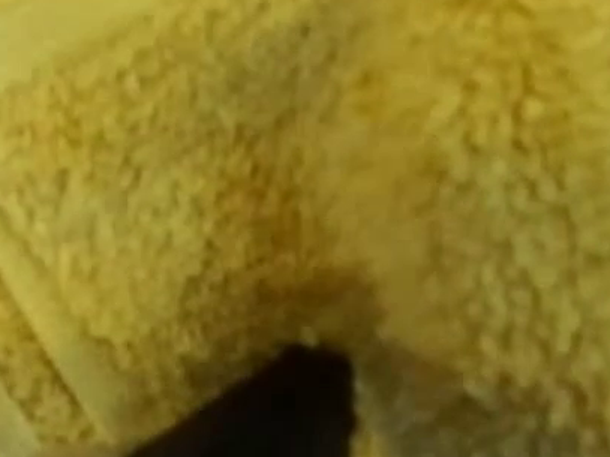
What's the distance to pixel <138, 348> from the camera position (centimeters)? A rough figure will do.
14 centimeters
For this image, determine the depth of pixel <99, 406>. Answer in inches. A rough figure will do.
6 inches
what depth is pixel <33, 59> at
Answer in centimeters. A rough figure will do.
13 centimeters
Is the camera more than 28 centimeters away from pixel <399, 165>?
nope
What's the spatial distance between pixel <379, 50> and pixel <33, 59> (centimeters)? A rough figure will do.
4 centimeters
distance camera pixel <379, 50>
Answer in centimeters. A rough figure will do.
13 centimeters
